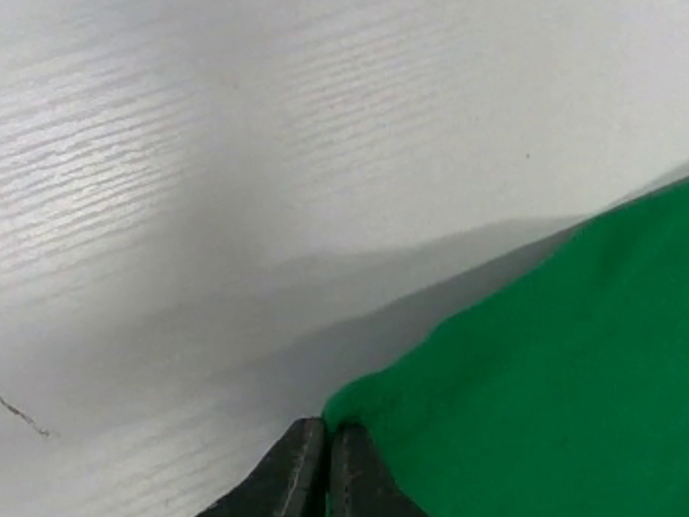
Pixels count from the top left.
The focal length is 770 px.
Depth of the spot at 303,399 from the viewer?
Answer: Somewhere near 18 cm.
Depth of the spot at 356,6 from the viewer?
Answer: Somewhere near 17 cm.
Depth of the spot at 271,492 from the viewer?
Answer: Somewhere near 10 cm.
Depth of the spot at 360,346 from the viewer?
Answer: Somewhere near 18 cm.
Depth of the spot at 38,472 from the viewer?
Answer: Somewhere near 18 cm.
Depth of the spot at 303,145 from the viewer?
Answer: Somewhere near 17 cm.
